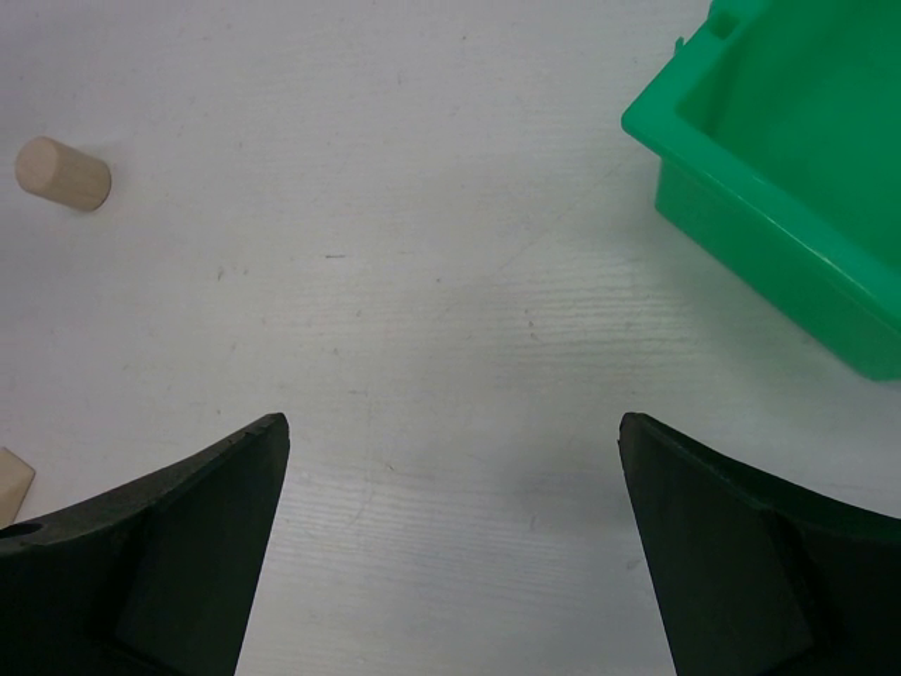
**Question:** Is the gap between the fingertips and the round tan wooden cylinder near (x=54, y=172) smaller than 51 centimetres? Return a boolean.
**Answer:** True

